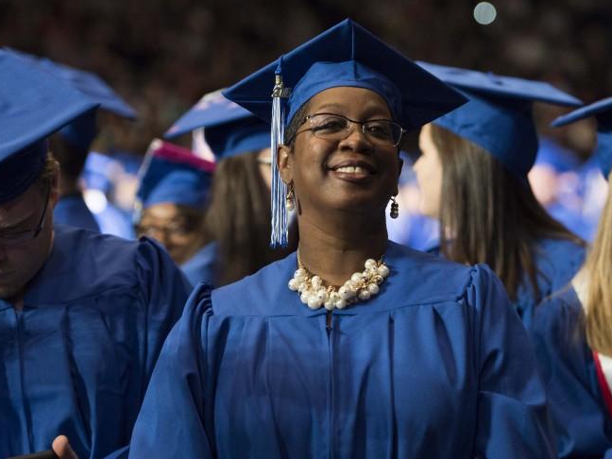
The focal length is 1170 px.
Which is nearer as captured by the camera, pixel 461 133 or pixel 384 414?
pixel 384 414

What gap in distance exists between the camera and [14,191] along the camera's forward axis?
2517 millimetres

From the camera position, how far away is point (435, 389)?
2105 millimetres

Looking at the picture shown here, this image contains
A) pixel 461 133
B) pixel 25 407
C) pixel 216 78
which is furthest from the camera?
pixel 216 78

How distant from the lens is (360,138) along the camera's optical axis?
7.24 feet

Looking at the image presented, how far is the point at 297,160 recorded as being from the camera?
228 cm

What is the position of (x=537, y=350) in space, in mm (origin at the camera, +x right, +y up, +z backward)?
(575, -301, -2897)

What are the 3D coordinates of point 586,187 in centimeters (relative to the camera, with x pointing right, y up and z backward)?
(186, 28, -772)

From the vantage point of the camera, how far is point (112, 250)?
2.79 meters

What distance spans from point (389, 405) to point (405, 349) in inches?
4.3

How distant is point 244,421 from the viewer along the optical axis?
217 cm

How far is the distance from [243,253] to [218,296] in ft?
4.67

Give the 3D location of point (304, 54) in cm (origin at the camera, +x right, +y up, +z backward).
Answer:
(0, 34, -230)

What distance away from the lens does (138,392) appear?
8.71 feet

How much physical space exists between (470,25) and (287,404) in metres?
11.9

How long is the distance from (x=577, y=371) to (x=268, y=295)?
0.95m

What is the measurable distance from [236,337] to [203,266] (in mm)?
1545

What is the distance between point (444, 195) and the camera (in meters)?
3.43

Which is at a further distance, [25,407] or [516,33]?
[516,33]

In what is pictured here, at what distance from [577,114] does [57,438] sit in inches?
60.7

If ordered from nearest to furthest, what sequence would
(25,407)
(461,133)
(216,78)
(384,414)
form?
(384,414) → (25,407) → (461,133) → (216,78)

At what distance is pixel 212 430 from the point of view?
2.20 metres
